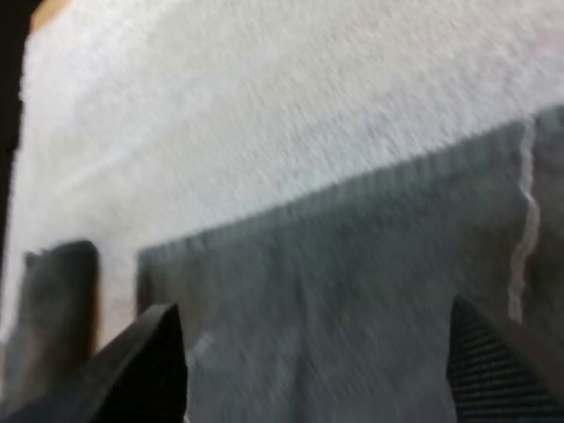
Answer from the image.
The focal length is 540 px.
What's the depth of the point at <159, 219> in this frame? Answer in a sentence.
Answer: I'd estimate 385 mm.
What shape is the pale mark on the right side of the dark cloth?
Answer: A thin, wavy line
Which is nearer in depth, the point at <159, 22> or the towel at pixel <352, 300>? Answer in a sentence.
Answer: That's the towel at pixel <352, 300>.
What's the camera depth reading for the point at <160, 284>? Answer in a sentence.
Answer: I'd estimate 362 mm.
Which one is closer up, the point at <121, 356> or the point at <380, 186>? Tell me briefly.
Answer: The point at <121, 356>, I think.
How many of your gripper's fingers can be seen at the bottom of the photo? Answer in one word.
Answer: Two
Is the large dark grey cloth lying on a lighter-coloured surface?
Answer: Yes, it is.
